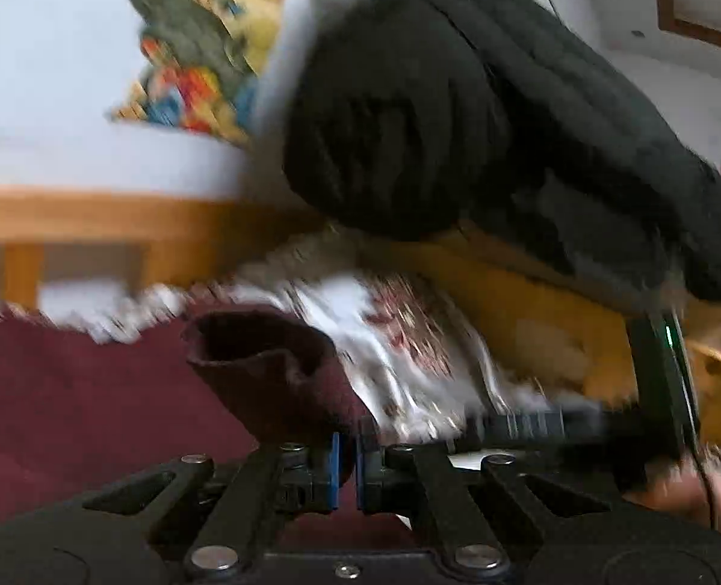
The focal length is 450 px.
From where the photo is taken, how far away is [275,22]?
0.61 meters

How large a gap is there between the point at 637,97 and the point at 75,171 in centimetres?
73.7

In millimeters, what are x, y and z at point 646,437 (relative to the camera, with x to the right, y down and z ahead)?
(160, 78, 206)

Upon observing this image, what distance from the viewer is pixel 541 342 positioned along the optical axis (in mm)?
630

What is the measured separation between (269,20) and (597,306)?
644 millimetres

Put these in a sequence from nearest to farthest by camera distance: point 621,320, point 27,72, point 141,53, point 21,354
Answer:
point 21,354 → point 27,72 → point 141,53 → point 621,320

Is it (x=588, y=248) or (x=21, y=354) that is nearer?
(x=21, y=354)

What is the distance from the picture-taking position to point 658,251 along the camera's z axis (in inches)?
17.95

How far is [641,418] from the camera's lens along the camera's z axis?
8.33 inches

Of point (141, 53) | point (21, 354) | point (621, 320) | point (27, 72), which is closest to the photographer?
point (21, 354)

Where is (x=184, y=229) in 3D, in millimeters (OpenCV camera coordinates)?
(-225, -83, 547)

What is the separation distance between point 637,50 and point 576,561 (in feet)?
10.34

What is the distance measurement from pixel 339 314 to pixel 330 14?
538 mm

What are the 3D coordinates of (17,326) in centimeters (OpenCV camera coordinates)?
(-33.6, 2.8, 35.0)

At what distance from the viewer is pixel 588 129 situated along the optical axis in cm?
43.1

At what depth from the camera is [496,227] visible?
0.60 m

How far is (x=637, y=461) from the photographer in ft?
0.69

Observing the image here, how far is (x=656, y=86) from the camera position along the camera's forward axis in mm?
2177

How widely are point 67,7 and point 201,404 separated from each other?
484 millimetres

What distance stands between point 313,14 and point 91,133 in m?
0.42

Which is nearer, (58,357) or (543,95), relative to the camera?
(58,357)

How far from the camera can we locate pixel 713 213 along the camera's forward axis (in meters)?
0.40

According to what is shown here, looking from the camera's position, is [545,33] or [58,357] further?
[545,33]
